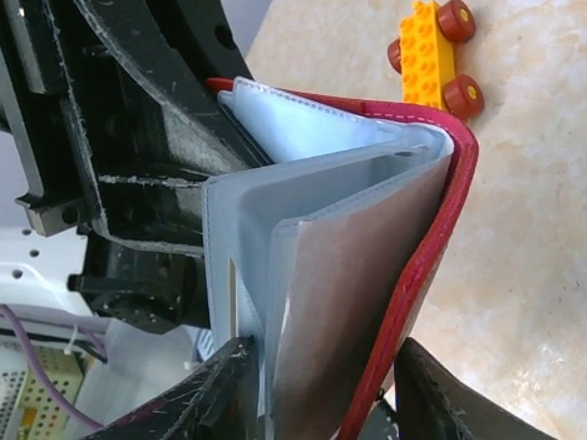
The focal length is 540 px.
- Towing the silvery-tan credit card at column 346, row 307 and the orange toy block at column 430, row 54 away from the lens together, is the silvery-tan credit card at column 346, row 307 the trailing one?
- Yes
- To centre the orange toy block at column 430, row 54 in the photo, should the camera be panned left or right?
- Right
